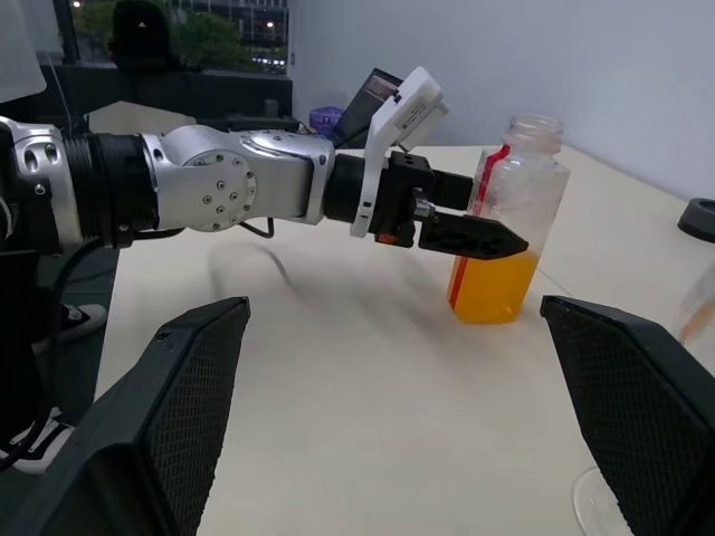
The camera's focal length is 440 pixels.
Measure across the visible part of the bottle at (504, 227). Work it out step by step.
Real size ≈ 16.0 cm
Edge pixels: (473, 322), (541, 118)
Size in pixels = √((541 − 473)² + (322 − 118)²) = 215 px
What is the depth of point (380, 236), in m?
0.324
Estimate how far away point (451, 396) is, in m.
0.284
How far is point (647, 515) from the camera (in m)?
0.067
